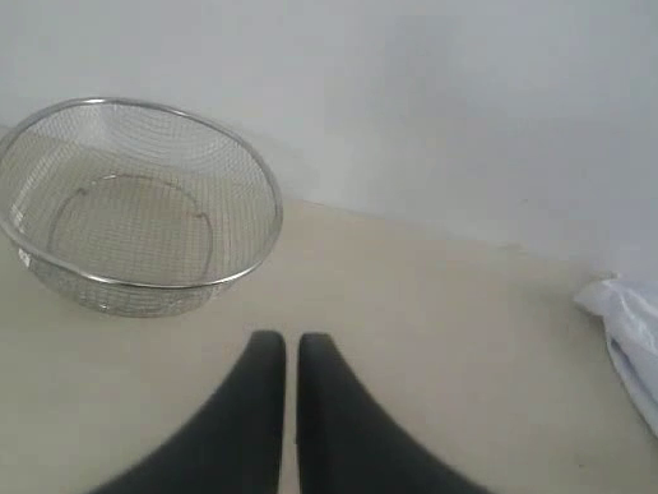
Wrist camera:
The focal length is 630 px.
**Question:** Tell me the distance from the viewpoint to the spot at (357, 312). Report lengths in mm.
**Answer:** 537

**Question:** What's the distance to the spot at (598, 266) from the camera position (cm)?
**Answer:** 77.3

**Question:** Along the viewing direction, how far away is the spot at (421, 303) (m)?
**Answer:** 0.584

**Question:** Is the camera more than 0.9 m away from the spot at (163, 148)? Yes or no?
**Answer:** no

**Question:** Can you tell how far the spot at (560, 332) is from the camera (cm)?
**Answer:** 62.1

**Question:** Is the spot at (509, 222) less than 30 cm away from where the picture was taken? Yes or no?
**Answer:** no

